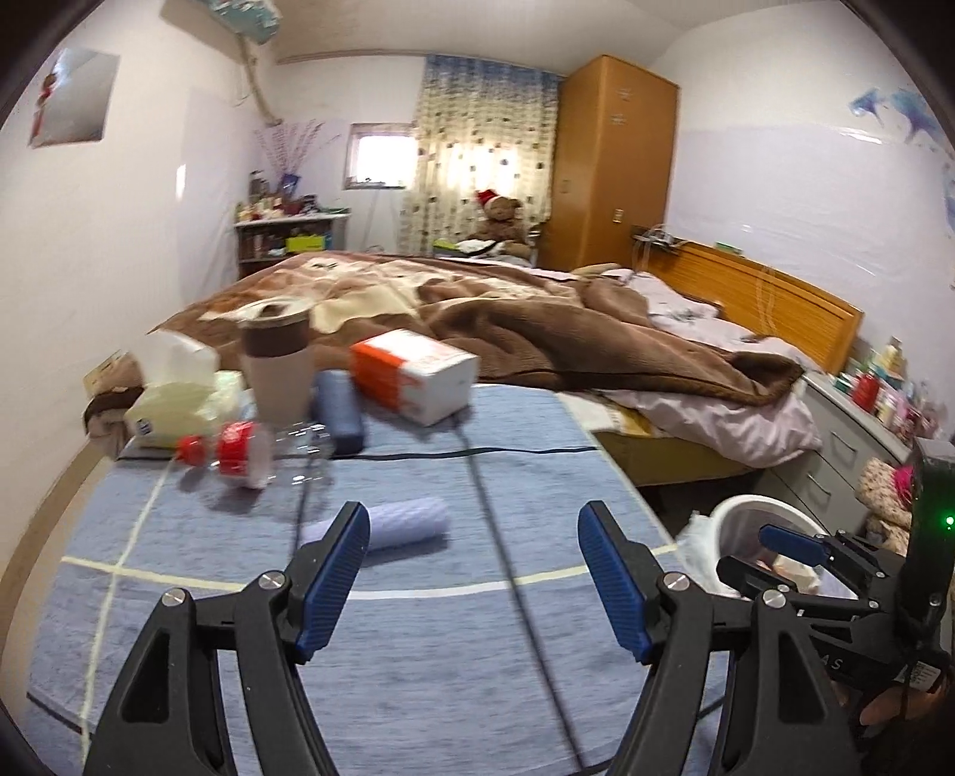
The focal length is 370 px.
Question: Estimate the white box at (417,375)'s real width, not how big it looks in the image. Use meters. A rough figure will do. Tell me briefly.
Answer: Roughly 0.10 m.

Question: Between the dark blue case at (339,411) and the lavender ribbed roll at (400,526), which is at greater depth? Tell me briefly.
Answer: Farther: the dark blue case

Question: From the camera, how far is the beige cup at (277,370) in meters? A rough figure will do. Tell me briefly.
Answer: 0.33 m.

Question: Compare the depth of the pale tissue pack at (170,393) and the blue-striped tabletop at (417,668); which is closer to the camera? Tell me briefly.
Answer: The blue-striped tabletop.

